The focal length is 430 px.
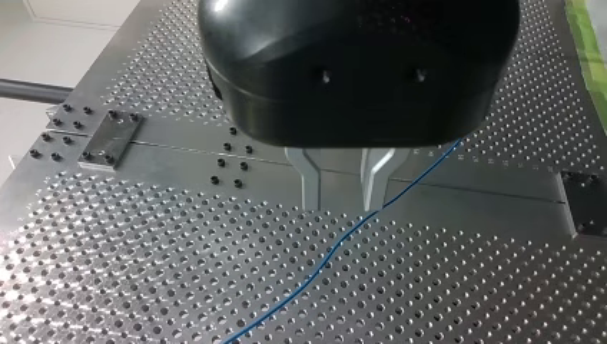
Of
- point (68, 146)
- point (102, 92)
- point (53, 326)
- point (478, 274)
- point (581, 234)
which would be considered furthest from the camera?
point (102, 92)

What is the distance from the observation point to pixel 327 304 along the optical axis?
459 mm

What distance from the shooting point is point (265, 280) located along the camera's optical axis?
1.561ft

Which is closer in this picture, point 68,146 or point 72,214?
point 72,214

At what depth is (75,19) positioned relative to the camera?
1920mm

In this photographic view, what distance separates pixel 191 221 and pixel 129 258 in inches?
3.08

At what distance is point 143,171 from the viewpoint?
56.2cm

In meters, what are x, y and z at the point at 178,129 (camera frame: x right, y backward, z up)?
(-0.182, -0.609, 0.078)

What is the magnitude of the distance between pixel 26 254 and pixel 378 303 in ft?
1.28

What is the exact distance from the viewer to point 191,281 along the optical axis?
1.540ft

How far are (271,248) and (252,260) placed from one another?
0.085 ft

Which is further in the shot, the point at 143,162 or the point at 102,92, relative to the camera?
the point at 102,92

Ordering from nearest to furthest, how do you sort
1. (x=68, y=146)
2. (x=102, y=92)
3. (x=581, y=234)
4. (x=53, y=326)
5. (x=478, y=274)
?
(x=53, y=326) < (x=478, y=274) < (x=581, y=234) < (x=68, y=146) < (x=102, y=92)

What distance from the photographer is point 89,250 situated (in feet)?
1.60

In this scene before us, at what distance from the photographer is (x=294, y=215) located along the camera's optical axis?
0.53 m

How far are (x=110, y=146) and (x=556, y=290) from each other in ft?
1.86

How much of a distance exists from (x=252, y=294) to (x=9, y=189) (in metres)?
0.34

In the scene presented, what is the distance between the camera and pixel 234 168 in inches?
22.42

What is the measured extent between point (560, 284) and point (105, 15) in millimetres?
1992

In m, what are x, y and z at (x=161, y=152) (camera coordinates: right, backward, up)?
(-0.197, -0.581, 0.044)

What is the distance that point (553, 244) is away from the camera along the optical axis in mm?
516

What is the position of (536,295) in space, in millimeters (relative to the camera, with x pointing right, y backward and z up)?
(247, -475, -120)

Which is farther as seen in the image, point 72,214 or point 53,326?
point 72,214
